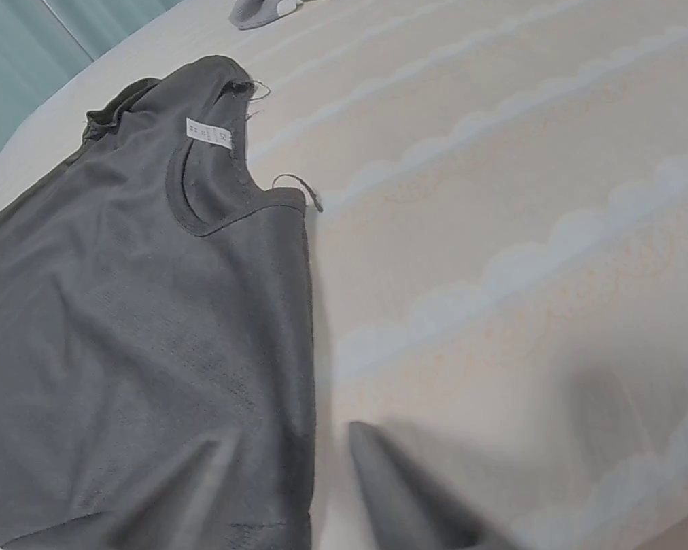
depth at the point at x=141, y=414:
129 millimetres
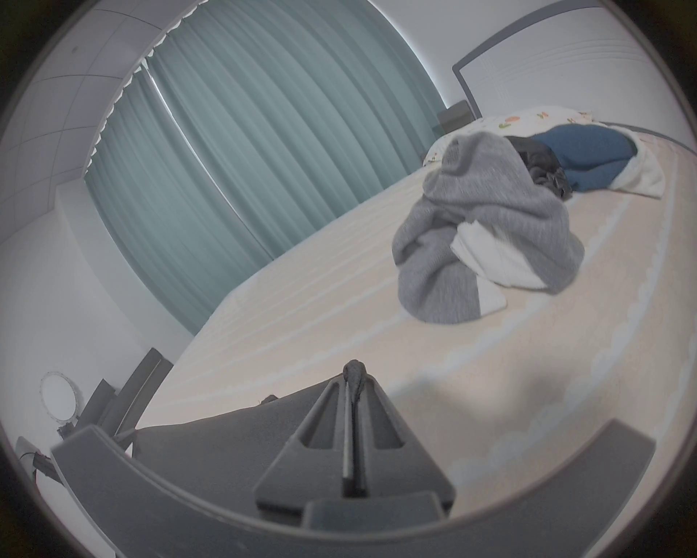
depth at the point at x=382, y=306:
232 millimetres
